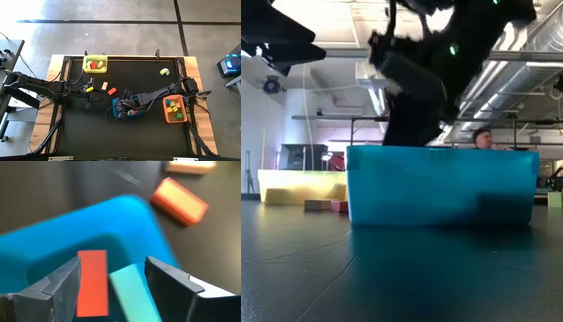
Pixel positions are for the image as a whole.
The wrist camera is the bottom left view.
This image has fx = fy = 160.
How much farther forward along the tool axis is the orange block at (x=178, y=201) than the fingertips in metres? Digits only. 0.085
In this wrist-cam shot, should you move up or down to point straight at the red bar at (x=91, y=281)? down
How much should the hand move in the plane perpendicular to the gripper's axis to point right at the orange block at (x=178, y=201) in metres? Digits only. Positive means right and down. (0.079, -0.031)
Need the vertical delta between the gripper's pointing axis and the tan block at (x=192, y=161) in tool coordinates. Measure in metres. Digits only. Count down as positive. -0.076
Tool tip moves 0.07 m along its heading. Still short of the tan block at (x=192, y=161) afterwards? yes
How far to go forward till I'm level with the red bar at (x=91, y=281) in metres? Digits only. 0.019
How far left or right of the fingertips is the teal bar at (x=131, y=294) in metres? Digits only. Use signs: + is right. 0.018
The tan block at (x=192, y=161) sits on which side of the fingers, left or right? right
